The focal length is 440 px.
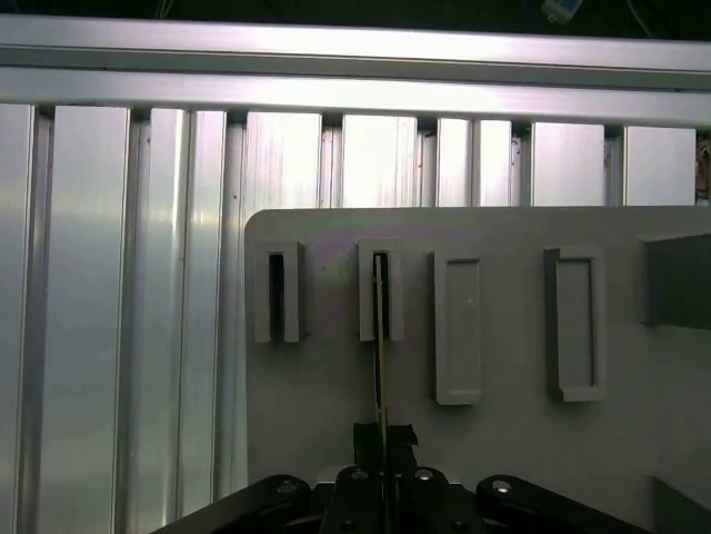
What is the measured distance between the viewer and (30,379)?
0.181 m

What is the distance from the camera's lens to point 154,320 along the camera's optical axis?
0.599 ft

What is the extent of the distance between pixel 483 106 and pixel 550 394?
122 mm

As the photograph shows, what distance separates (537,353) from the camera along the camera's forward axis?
0.572 feet

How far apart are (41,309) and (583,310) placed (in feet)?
0.721

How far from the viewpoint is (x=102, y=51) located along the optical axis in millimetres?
182

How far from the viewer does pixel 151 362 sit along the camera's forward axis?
18.2 cm

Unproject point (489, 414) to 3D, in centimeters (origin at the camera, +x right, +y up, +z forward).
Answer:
(5.3, -5.6, 17.4)

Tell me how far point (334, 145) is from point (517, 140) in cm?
7.8

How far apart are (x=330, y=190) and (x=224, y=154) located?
0.047 metres

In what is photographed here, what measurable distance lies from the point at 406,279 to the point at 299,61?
0.103m

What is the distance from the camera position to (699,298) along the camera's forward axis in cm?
15.1

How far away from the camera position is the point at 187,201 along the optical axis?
0.185m

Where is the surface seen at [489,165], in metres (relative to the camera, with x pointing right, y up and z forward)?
(0.057, 0.045, 0.185)

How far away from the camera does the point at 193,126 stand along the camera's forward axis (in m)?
0.184

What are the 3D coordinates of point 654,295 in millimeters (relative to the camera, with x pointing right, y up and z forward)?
(119, -9, 172)

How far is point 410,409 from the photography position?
0.568 feet

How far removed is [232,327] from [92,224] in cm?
7.3
